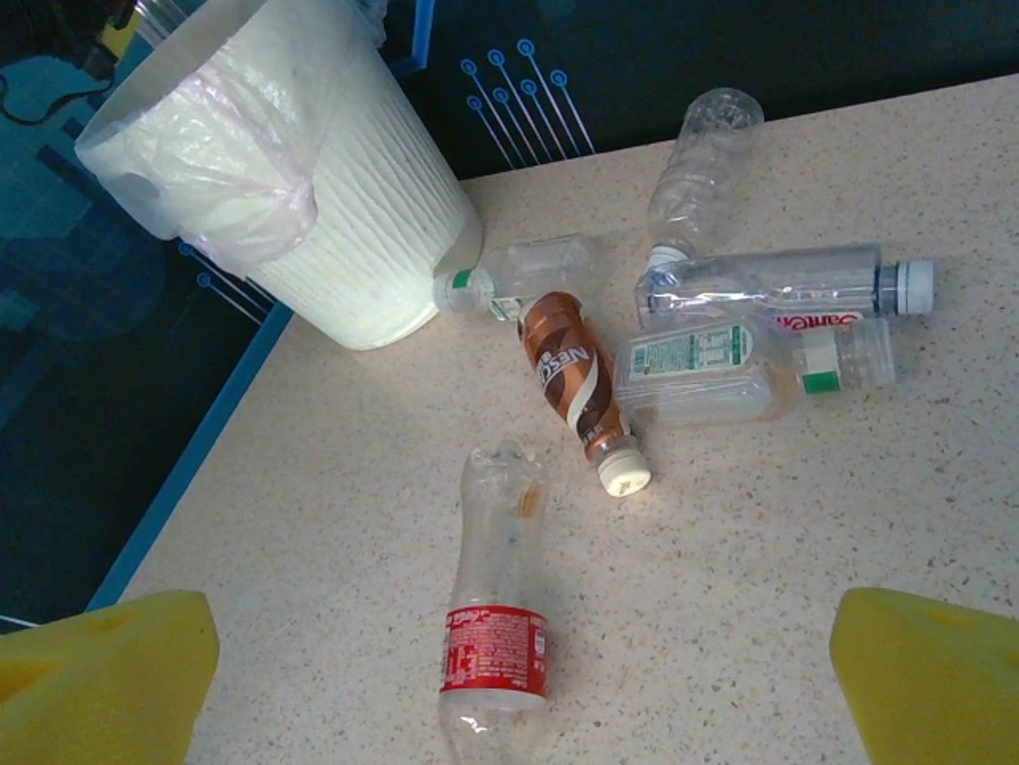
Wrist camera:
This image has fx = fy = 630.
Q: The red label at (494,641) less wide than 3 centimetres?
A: no
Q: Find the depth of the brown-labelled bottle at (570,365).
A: The depth is 44.0 centimetres.
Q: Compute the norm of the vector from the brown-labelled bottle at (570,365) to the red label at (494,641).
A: Roughly 18.9 centimetres in a straight line.
